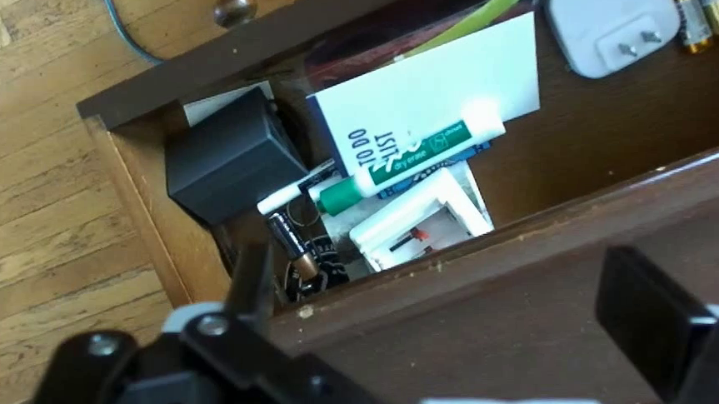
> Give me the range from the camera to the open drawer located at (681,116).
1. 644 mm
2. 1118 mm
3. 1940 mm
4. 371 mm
4. 371 mm
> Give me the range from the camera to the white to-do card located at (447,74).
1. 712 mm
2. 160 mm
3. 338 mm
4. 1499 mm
3. 338 mm
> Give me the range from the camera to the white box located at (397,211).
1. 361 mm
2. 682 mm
1. 361 mm
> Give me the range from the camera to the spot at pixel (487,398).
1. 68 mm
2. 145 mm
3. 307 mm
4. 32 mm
3. 307 mm
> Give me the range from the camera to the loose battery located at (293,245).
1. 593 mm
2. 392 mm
2. 392 mm
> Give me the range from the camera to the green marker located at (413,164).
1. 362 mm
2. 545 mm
1. 362 mm
